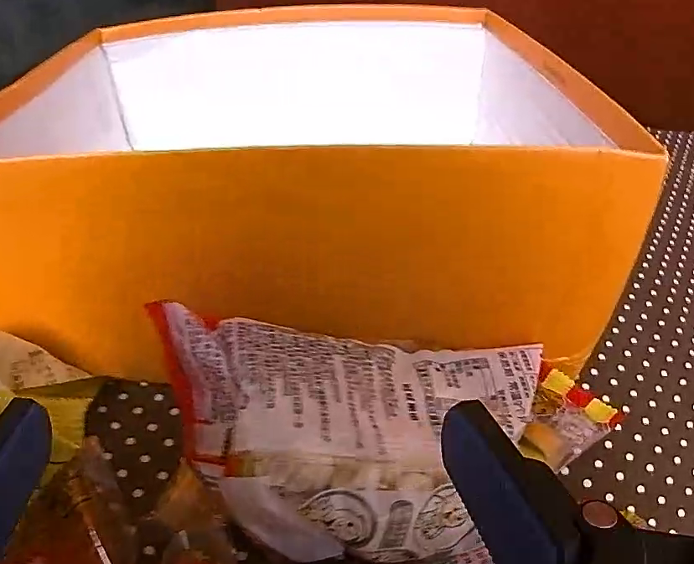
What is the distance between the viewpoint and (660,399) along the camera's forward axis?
0.738 ft

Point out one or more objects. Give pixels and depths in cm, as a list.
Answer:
- white-and-red printed packet [349, 426]: 14.9 cm
- open orange box [290, 241]: 16.5 cm

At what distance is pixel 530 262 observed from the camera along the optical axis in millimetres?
174

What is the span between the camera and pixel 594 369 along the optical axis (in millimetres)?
242

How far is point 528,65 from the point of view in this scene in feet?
0.902

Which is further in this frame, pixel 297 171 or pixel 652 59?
pixel 652 59

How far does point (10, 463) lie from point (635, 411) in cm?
25.0

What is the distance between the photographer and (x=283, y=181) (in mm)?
151

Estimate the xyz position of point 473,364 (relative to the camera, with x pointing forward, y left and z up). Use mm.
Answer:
(173, -44, -28)

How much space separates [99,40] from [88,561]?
1.088 ft

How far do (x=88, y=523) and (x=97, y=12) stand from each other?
604 mm

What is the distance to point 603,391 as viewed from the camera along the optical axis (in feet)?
0.753

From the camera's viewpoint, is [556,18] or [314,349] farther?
[556,18]

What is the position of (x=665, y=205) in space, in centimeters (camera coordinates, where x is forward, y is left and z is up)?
(36.8, -26.7, 5.8)

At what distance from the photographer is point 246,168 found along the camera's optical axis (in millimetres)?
147

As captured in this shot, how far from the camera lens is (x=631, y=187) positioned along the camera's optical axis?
15.7 centimetres

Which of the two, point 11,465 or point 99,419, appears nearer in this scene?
point 11,465

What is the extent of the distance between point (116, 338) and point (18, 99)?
148 millimetres
